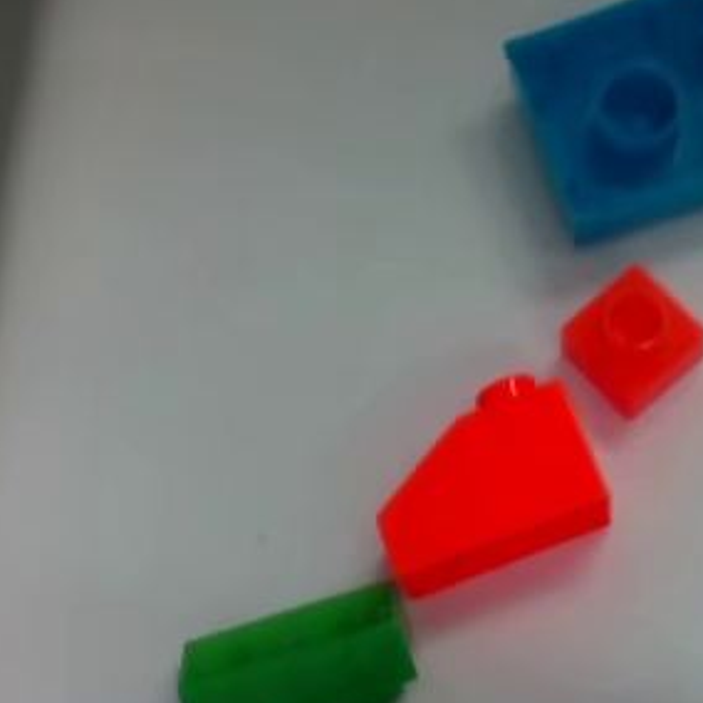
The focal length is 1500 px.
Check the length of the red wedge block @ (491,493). about 3.1 cm
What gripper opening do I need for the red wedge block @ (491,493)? about 2.2 cm
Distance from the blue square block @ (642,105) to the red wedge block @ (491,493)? about 6.6 cm
